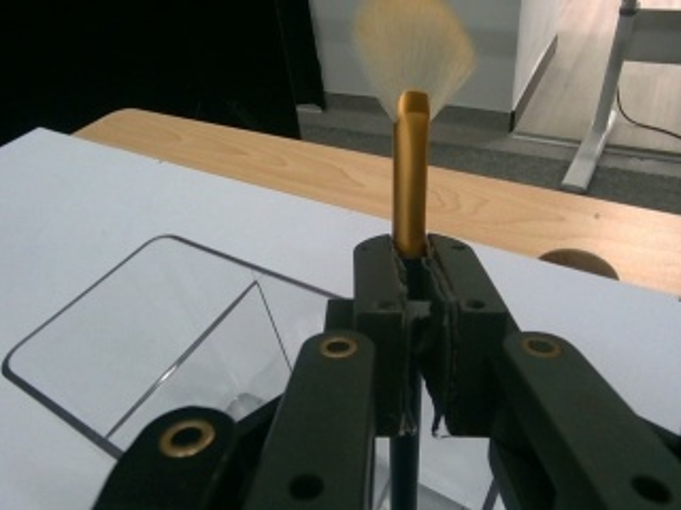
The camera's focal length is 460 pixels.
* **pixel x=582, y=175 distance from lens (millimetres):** 1333
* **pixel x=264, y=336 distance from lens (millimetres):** 158
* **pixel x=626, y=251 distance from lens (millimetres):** 285
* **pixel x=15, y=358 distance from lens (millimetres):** 130
